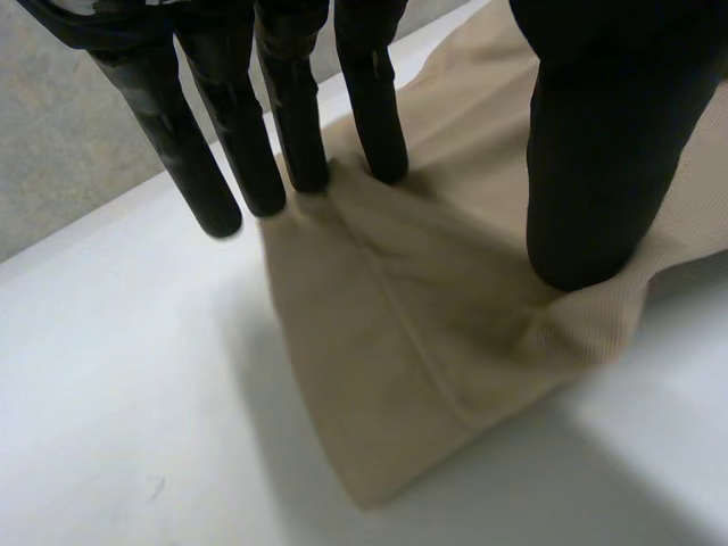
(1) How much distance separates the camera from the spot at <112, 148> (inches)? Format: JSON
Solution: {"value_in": 23}
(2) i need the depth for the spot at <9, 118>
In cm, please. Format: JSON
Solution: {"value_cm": 54}
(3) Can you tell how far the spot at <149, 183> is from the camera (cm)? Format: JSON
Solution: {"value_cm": 59}
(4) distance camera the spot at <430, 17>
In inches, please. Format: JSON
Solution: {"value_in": 27}
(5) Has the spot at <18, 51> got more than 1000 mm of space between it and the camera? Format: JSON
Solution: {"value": false}
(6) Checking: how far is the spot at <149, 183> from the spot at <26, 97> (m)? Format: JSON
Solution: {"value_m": 0.17}
